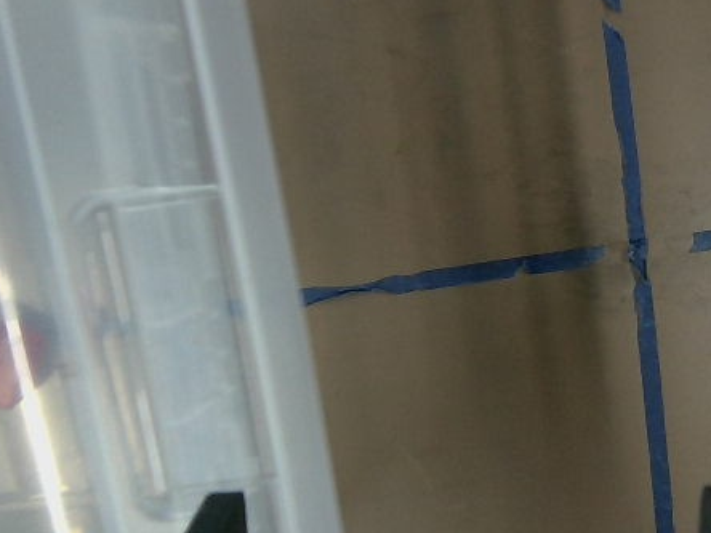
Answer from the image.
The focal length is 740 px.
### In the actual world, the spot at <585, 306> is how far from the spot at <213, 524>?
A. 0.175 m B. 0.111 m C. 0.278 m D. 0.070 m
C.

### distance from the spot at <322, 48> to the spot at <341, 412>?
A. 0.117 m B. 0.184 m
B.

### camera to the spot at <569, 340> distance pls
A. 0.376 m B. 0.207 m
A.

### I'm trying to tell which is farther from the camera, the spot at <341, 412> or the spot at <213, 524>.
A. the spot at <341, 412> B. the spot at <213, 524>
A.

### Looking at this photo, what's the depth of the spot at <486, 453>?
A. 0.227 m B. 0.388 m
B.

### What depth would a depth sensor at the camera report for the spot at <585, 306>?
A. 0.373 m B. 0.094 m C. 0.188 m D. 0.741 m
A.

